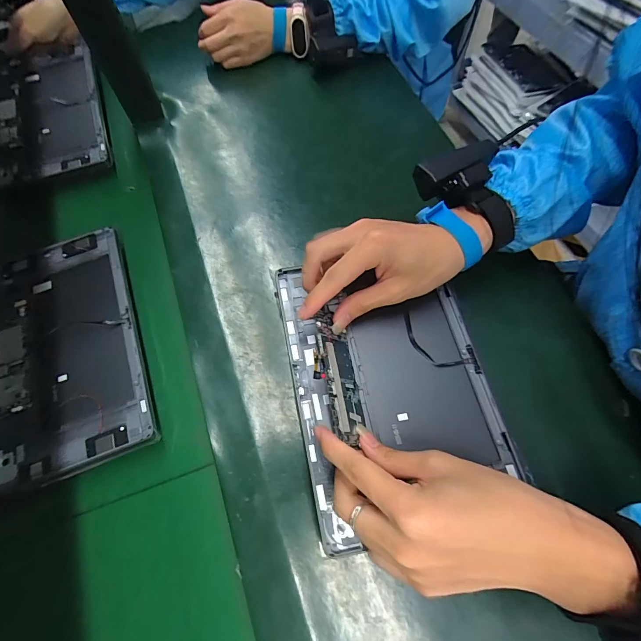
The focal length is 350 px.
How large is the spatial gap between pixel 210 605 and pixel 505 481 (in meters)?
0.26

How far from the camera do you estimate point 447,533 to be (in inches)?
8.03

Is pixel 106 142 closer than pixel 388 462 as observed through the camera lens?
No

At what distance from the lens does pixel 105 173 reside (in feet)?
1.47

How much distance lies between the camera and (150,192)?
1.480 ft

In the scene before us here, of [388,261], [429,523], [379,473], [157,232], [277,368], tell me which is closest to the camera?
[429,523]

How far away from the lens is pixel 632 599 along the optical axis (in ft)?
0.66

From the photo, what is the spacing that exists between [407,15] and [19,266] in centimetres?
58.3

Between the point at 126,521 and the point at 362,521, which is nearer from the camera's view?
the point at 362,521

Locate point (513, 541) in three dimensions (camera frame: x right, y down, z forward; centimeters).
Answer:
(10.8, 12.5, 20.4)

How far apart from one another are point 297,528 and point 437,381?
17.7 cm

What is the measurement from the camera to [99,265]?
382 millimetres

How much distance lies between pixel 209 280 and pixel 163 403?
0.14 metres

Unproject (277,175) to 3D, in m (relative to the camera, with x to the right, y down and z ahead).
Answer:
(-0.057, -0.186, 0.451)

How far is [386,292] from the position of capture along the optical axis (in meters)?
0.32

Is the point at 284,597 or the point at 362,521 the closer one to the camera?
the point at 362,521

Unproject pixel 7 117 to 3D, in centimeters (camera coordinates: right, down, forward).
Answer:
(-42.7, -27.7, 45.2)

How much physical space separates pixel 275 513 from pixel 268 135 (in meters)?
0.46

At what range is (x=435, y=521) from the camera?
204mm

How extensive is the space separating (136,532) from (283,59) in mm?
630

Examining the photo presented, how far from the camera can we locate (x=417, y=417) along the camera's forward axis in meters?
0.31

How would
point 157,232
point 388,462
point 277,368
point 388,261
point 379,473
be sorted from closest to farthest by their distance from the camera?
point 379,473 → point 388,462 → point 388,261 → point 277,368 → point 157,232

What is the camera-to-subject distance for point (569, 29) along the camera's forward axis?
0.84 metres
